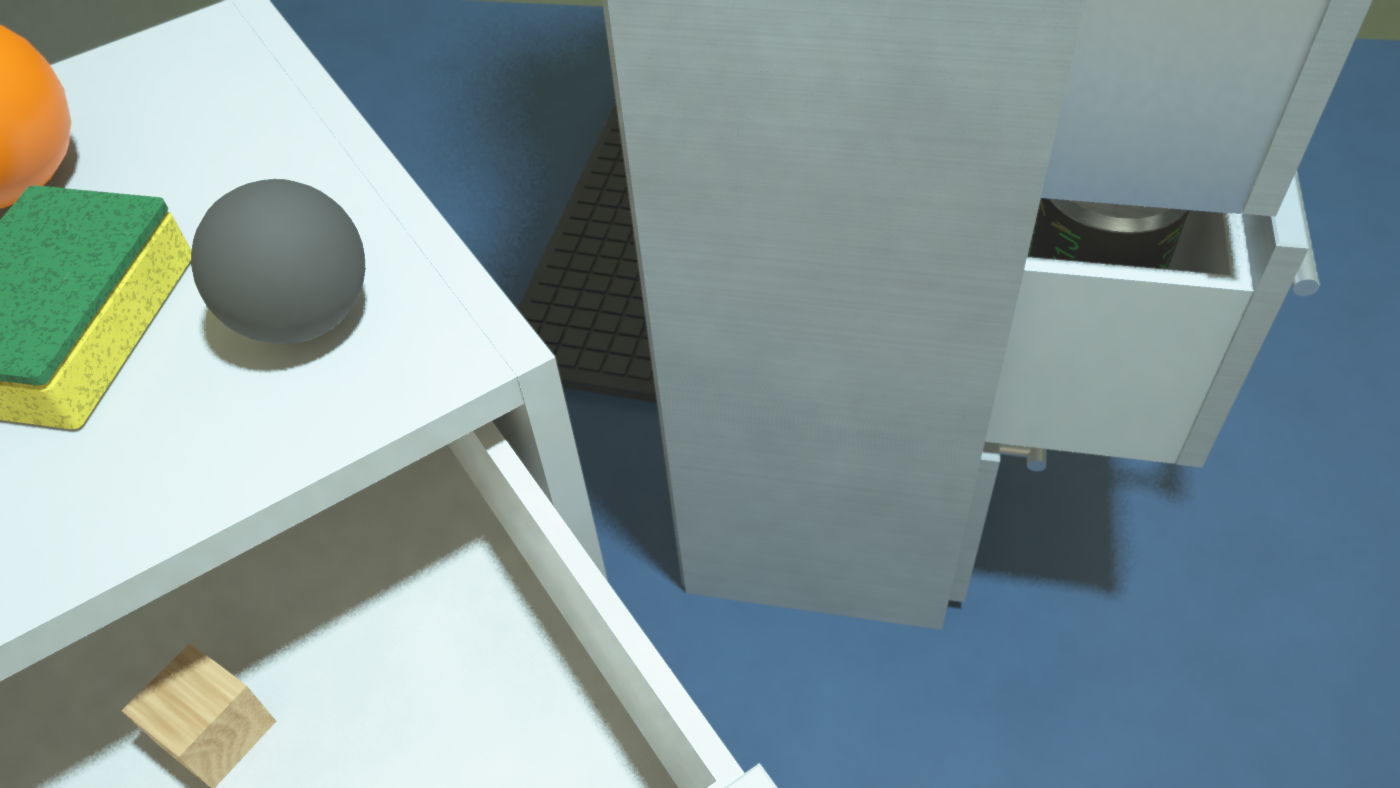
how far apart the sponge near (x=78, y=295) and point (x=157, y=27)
21.6 cm
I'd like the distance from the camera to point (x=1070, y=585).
71.8 cm
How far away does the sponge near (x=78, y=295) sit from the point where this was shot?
39.1 cm
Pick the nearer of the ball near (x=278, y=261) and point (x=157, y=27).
the ball near (x=278, y=261)
